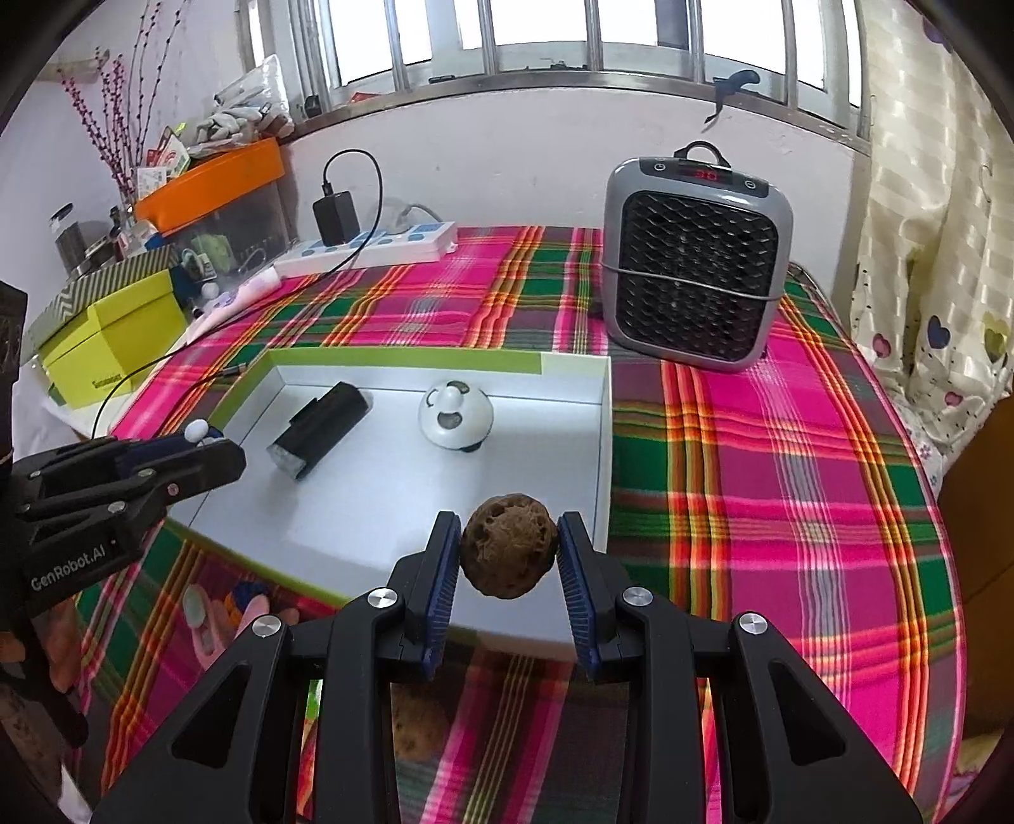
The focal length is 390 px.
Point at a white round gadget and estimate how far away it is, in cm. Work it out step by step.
Location: (455, 413)
Opposite edges: (422, 400), (489, 431)
Apparent size = √((489 - 422)² + (431 - 400)²) = 74 px
Physical size ≈ 4.0 cm
Depth = focal length × physical size / apparent size = 390 × 4.0 / 74 = 21.1 cm
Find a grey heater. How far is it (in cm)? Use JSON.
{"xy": [695, 244], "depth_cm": 18.3}
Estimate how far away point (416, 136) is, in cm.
44.2
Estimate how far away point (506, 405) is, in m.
0.23
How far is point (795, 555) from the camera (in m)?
0.14
